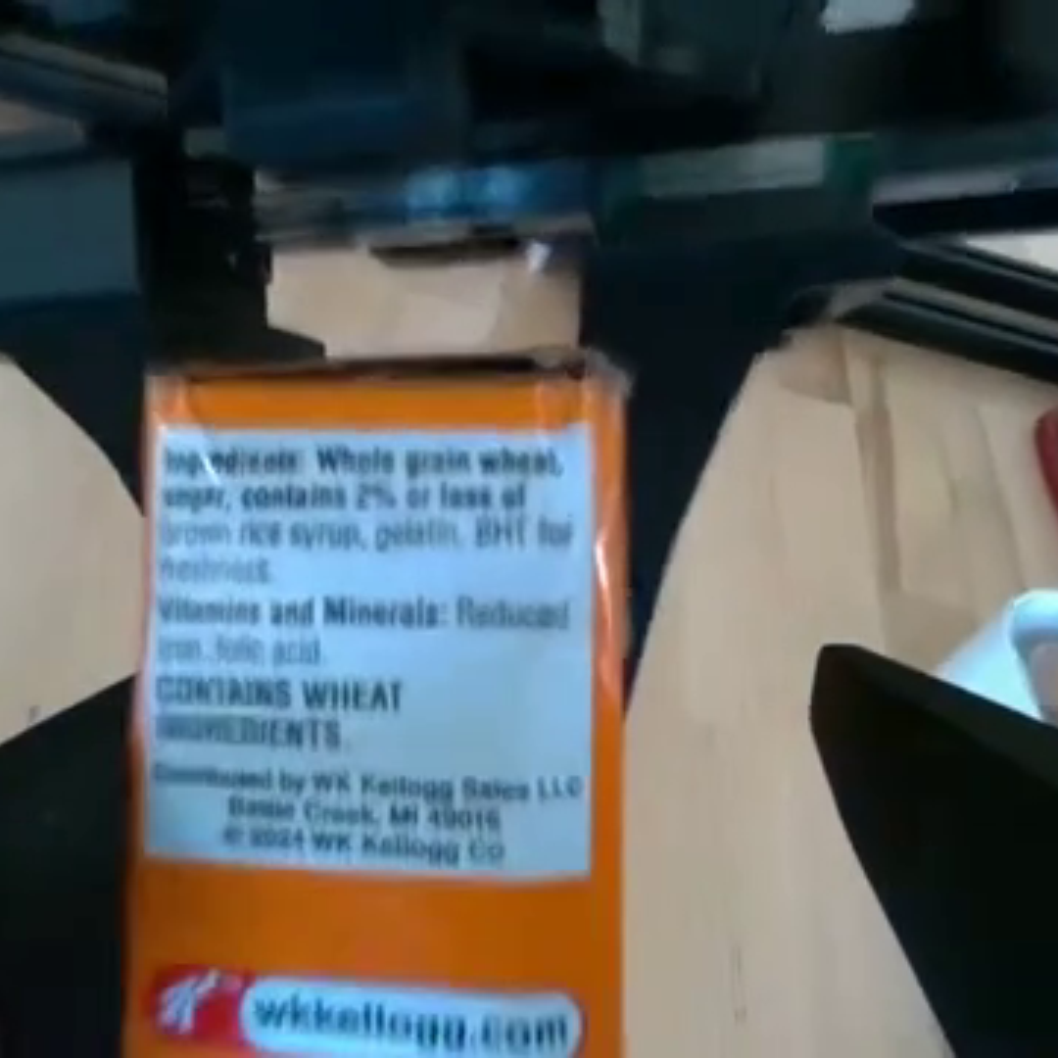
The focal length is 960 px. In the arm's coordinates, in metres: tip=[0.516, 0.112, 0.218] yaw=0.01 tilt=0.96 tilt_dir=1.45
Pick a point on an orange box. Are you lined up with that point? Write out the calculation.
Orange box: pixel (380, 695)
Going straight down, the gripper lands at: (535, 687)
Offset right in the picture: about -0.021 m
Offset up in the picture: about -0.015 m
Picture right, in the arm's axes = (cos(yaw), sin(yaw)) = (cos(0.01), sin(0.01)) = (1.000, 0.010)
Picture up, in the arm's axes = (-sin(yaw), cos(yaw)) = (-0.010, 1.000)
Move = offset right * picture right + offset up * picture up = -0.021 * (1.000, 0.010) + (-0.015) * (-0.010, 1.000) = (-0.021, -0.015) m
Target = tip + move = (0.516, 0.112) + (-0.021, -0.015) = (0.495, 0.097) m
Distance to move = sqrt((-0.021)^2 + (-0.015)^2) = 0.026 m
Lined up (within 0.02 m)? 0.026 >= 0.02, so no
